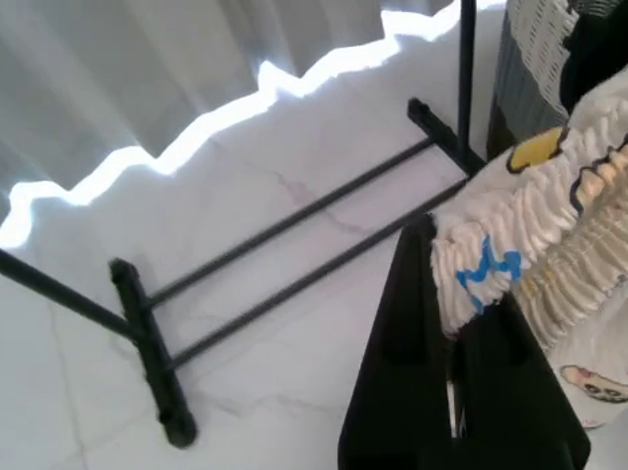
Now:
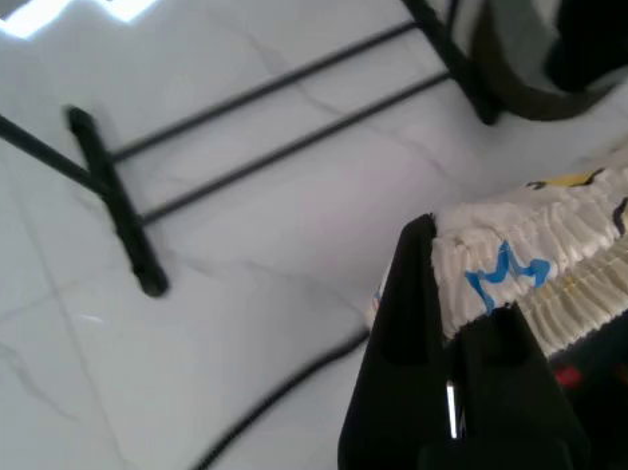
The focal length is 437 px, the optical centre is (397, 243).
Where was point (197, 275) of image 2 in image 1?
[226, 416]
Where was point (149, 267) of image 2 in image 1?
[176, 412]
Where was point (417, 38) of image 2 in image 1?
[435, 153]
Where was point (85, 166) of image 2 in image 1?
[121, 314]
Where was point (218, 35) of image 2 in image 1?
[250, 178]
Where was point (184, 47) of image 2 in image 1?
[219, 192]
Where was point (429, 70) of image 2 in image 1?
[451, 181]
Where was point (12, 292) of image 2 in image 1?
[39, 455]
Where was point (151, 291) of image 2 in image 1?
[178, 441]
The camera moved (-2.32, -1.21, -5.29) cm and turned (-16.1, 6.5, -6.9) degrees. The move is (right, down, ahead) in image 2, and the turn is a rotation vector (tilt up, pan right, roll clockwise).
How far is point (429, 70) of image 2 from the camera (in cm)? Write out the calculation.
Same point in image 1: (451, 181)
Lens distortion: small
Without the rotation = (451, 181) rotated by (16.1, -6.5, 6.9) degrees = (419, 53)
Parallax in y = 53 - 70 = -17 px
Pixels from centre = 53 - 243 = -190 px
Depth = (focal length * move down - pixels from centre * move ahead) / parallax = (437 * (-1.21) - (-190) * (-5.29)) / (-17) = (-528.77 - 1005.1) / (-17) = -1533.87 / (-17) = 90.2 cm
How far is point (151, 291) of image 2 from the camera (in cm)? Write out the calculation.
Same point in image 1: (178, 441)
Lens distortion: small
Without the rotation = (178, 441) rotated by (16.1, -6.5, 6.9) degrees = (116, 285)
Parallax in x = 116 - 151 = -35 px
Pixels from centre = 116 - 397 = -281 px
Depth = (focal length * move right - pixels from centre * move ahead) / parallax = (437 * (-2.32) - (-281) * (-5.29)) / (-35) = (-1013.84 - 1486.49) / (-35) = -2500.33 / (-35) = 71.4 cm
